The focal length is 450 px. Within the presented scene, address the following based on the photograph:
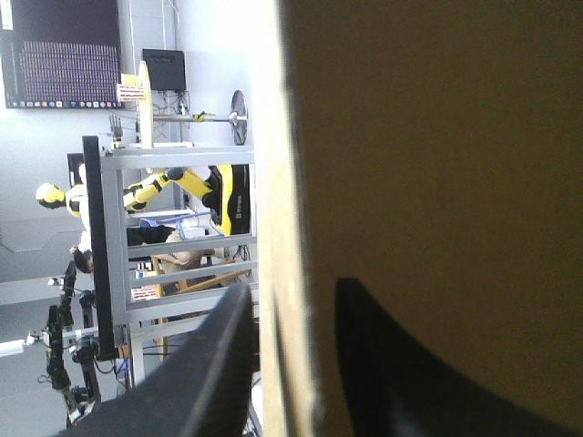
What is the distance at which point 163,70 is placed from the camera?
5.769m

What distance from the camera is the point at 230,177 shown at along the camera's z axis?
3510 mm

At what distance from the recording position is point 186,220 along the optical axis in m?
4.886

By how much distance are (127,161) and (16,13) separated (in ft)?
15.439

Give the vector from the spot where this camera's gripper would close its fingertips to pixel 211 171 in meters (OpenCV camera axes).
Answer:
(-0.629, -0.236, 3.590)

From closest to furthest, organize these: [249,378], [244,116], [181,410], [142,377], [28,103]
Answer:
[181,410], [249,378], [142,377], [244,116], [28,103]

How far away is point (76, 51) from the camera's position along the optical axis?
5418 millimetres

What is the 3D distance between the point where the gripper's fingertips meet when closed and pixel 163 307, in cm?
188.0

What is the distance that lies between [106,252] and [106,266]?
4.8 centimetres

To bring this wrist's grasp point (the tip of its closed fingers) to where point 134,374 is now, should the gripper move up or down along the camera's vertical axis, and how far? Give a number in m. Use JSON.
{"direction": "down", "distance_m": 0.690}

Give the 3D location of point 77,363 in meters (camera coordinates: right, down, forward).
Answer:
(-0.924, 0.739, 2.004)

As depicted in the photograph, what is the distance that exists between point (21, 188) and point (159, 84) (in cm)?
203.5

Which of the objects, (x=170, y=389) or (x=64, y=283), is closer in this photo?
(x=170, y=389)

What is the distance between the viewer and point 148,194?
3585 mm

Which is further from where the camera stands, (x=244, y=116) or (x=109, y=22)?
(x=109, y=22)

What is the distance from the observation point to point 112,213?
161.3 cm

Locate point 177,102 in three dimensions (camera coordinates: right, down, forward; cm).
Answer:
(-145.4, -123.6, 593.1)

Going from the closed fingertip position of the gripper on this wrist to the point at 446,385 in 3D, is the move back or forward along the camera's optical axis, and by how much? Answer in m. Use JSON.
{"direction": "back", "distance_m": 0.050}

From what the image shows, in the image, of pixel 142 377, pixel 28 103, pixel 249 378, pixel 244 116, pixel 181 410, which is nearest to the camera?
pixel 181 410

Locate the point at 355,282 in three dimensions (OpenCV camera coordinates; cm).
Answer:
(1.7, 2.2, 11.3)

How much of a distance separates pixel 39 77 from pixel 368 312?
6103mm

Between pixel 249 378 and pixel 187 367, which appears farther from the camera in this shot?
pixel 249 378

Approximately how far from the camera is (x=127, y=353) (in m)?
1.960

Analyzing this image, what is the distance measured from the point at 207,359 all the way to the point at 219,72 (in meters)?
4.526

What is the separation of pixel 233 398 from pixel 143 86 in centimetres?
355.7

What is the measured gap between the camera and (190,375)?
7.6 cm

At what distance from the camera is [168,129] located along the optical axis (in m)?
5.918
